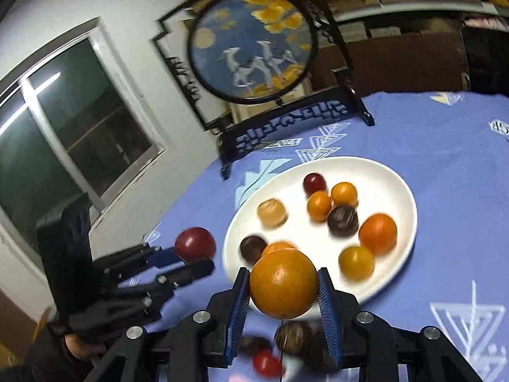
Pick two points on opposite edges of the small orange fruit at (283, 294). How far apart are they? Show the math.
True span ~ 3.7 cm
Edges: (283, 249), (283, 319)
Apparent span = 319 - 249 = 70 px
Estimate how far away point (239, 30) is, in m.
0.38
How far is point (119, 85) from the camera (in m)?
0.97
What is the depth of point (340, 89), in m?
0.49
